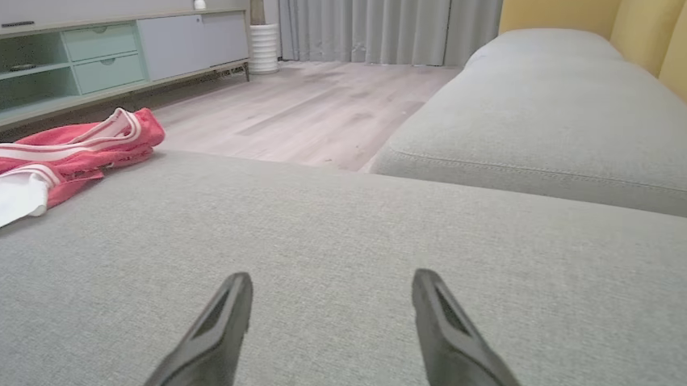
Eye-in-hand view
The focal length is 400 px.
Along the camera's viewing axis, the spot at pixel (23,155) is 0.423 m out.
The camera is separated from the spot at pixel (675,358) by 0.201 m.
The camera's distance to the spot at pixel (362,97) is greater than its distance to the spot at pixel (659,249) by 2.353 m.
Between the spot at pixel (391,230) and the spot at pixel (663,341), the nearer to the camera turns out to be the spot at pixel (663,341).
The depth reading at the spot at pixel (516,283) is 0.258 m.
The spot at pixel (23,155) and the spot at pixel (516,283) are 0.502 m apart.
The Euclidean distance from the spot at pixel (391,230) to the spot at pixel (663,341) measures 0.185 m.
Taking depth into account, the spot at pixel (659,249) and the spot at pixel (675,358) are 0.126 m apart.
